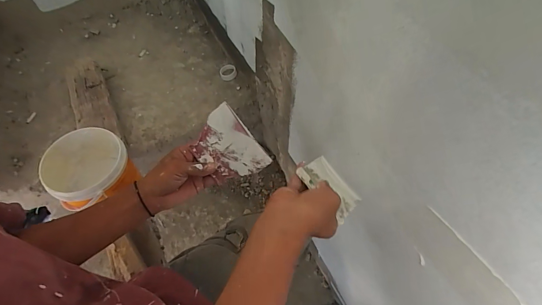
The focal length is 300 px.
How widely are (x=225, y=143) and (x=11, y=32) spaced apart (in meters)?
1.099

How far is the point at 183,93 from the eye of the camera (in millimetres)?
959

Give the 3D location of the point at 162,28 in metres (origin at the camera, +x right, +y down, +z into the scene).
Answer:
(-0.439, -0.500, 1.180)

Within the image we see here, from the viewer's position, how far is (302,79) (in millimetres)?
611

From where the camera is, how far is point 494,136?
0.984ft

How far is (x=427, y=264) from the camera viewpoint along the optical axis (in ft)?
1.573

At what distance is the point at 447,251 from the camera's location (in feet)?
1.406

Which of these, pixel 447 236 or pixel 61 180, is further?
pixel 61 180

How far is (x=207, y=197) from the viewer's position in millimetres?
1024

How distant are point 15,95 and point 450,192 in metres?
1.172

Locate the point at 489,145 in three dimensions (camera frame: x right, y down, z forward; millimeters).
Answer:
(217, -8, 310)

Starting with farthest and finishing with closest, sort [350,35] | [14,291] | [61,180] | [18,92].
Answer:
1. [18,92]
2. [61,180]
3. [350,35]
4. [14,291]

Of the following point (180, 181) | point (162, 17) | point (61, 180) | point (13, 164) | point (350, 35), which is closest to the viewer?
point (350, 35)

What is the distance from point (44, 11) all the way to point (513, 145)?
1.391m

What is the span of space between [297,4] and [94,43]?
912 mm

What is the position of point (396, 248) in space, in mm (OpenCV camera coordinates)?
(216, 165, 542)

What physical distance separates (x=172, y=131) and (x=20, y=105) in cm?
49.8

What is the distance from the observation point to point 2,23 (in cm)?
102.1

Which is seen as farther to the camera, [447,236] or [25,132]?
[25,132]

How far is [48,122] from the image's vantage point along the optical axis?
0.872m

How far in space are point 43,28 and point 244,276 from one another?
4.073 ft

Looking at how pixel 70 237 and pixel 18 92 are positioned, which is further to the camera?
pixel 18 92

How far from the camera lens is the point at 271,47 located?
68.6 cm
